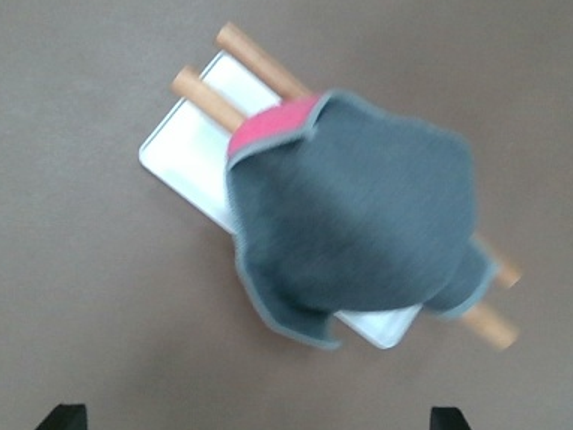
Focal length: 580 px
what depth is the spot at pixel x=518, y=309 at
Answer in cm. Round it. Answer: approximately 48 centimetres
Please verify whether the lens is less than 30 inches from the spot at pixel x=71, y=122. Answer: yes
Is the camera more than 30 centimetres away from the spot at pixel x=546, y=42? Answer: yes
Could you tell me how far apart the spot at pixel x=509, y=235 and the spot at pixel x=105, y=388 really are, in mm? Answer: approximately 336 millimetres
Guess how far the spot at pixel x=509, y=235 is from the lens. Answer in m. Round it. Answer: approximately 0.48 metres
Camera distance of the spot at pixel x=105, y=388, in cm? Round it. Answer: approximately 40 centimetres
